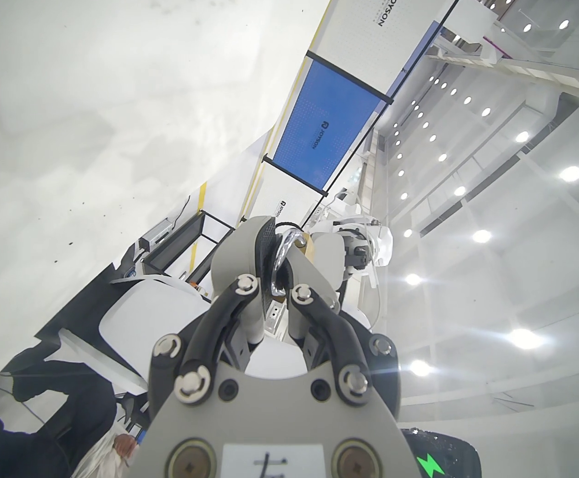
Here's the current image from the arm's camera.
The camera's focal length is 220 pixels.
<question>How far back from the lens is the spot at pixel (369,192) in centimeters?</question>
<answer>Roughly 1018 centimeters.</answer>
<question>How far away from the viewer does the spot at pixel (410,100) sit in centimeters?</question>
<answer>Roughly 1014 centimeters.</answer>
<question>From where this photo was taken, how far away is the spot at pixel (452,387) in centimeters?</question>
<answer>Roughly 644 centimeters.</answer>
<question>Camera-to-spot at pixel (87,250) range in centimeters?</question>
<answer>Roughly 22 centimeters.</answer>
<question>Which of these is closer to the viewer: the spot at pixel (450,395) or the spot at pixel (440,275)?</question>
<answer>The spot at pixel (450,395).</answer>
